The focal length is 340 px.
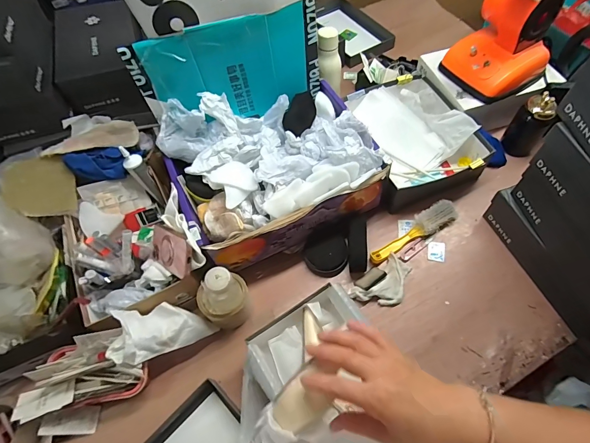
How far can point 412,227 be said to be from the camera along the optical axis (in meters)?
0.752

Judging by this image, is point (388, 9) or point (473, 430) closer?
point (473, 430)

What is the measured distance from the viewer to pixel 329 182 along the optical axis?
2.191 ft

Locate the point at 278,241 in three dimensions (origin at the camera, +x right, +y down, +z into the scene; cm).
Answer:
(-3.0, 4.2, 72.0)

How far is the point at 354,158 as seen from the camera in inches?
25.25

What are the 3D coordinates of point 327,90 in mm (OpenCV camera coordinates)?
(78, -304, 792)

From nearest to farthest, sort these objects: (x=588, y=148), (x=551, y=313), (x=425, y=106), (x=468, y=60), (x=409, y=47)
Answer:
(x=588, y=148)
(x=551, y=313)
(x=468, y=60)
(x=425, y=106)
(x=409, y=47)

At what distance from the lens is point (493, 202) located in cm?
70.1

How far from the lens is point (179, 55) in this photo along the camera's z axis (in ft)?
2.095

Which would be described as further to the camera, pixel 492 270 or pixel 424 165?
pixel 424 165

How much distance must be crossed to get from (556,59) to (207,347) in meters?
1.109

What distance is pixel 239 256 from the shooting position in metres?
0.659

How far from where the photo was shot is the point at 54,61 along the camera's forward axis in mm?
878

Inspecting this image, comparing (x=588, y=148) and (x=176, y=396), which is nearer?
(x=588, y=148)

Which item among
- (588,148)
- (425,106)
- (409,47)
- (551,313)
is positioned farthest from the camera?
(409,47)

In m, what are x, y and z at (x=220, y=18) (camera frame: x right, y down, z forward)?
(-0.127, -0.352, 0.611)

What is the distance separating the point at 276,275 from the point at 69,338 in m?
0.369

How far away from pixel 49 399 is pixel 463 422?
2.086 feet

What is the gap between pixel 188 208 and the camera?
67.1 cm

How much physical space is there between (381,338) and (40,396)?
1.917 ft

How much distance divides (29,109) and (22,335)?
485mm

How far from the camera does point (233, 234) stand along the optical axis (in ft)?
2.108

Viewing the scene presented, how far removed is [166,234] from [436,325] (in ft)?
1.766
